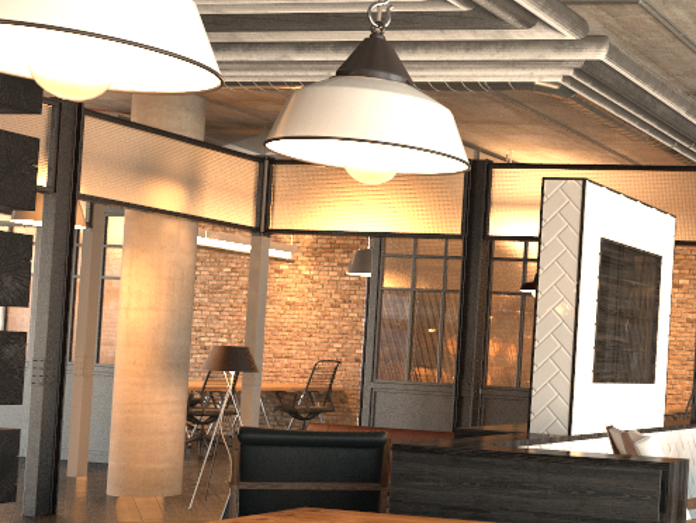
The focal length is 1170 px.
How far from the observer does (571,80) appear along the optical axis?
6.63 meters

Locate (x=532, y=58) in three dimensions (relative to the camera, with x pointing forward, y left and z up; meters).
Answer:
(6.10, -0.87, 1.03)

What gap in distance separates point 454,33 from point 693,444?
3155mm

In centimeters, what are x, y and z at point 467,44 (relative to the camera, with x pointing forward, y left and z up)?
(626, -57, 110)

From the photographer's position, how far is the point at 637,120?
743 centimetres

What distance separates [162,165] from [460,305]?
231 cm

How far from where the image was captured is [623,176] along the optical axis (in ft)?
29.7

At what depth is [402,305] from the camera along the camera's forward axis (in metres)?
11.3

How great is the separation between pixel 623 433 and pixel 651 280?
1973 mm

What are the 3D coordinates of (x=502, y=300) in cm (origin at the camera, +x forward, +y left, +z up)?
(1072, -126, -32)

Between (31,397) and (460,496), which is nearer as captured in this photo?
(460,496)

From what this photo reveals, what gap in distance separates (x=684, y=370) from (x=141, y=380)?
20.1 feet

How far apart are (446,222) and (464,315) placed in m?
0.76

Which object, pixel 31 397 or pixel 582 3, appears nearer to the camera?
pixel 582 3

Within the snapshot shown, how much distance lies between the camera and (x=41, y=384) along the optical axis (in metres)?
9.06

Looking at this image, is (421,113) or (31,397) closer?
(421,113)

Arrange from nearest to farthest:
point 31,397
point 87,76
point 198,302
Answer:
1. point 87,76
2. point 31,397
3. point 198,302

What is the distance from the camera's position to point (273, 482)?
20.9 ft

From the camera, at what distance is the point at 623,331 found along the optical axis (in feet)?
21.0

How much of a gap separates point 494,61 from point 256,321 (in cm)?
483

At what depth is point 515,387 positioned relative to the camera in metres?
10.6

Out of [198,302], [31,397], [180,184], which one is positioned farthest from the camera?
[198,302]

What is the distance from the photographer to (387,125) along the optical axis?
2.23m
